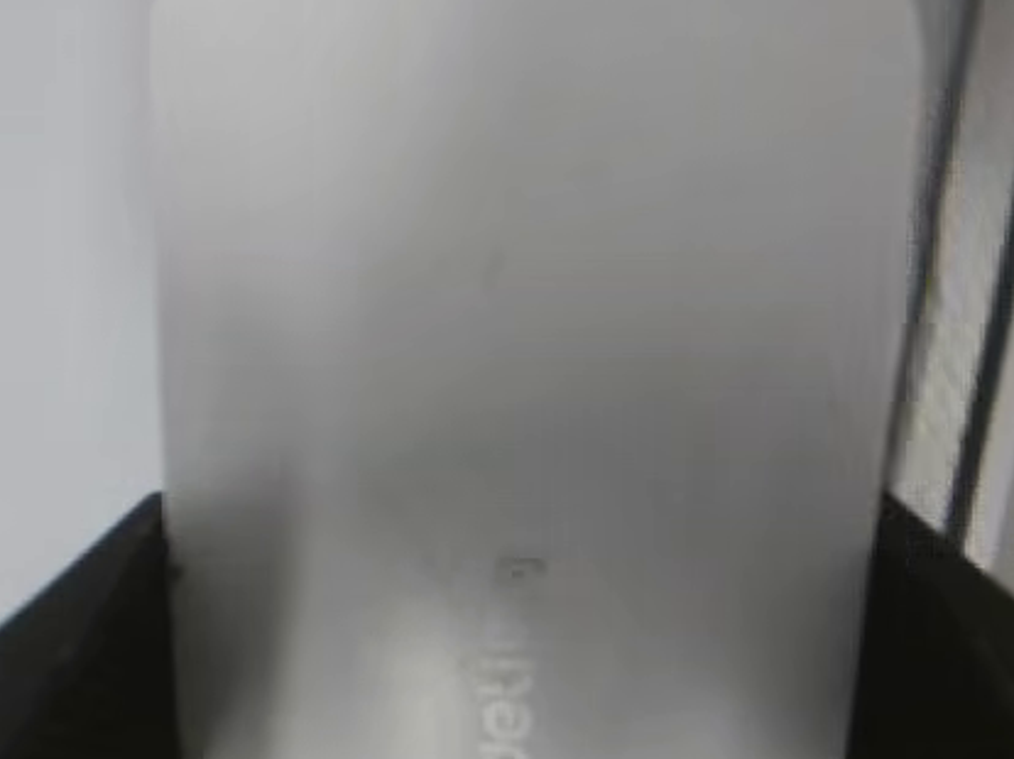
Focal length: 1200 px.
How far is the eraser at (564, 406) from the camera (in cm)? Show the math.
Actual span ≈ 5.9 cm
Edge pixels: (165, 406), (890, 406)
Span in pixels = 890 − 165 = 725 px
Distance from the camera = focal length × actual span ÷ span in pixels = 1200 × 5.9 ÷ 725 = 9.8 cm
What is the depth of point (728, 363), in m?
0.096
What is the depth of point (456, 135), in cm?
9.2
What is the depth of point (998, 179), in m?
0.169
